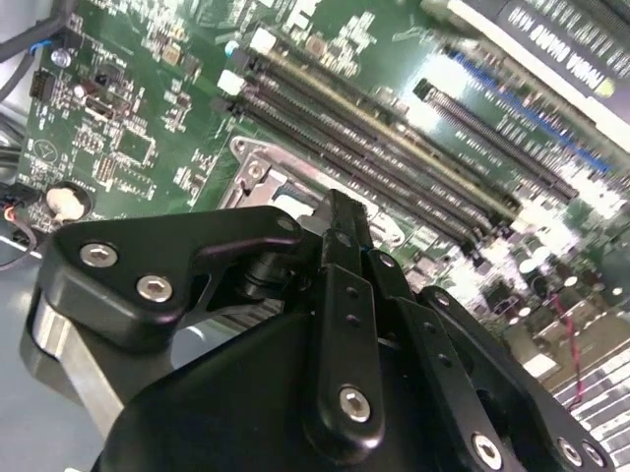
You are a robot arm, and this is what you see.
Does the surface at (509,358) appear deeper in the image than the surface at (417,58)? Answer yes or no. no
Kindly provide the distance between the surface at (444,85) and the surface at (509,358). Report lengths in m. Round it. Just the number. 0.12
Is the surface at (444,85) more in the foreground than the surface at (116,380)? Answer yes or no. no
Tell me the distance between the camera and the surface at (312,19). Report lengths in m. Round it. Just the number. 0.16
Let me know the depth of the surface at (368,141). Report lengths in m. Round it. Just the number. 0.18
